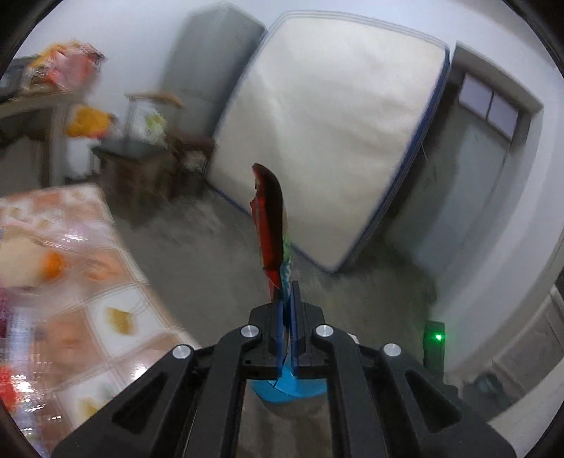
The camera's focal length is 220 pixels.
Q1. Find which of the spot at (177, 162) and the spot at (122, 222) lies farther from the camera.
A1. spot at (177, 162)

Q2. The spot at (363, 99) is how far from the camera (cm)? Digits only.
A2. 102.8

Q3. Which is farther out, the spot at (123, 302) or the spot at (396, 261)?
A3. spot at (396, 261)

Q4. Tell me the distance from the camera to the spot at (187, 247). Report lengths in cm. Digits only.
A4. 105.8

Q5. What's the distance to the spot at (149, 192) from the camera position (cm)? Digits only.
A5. 131.8

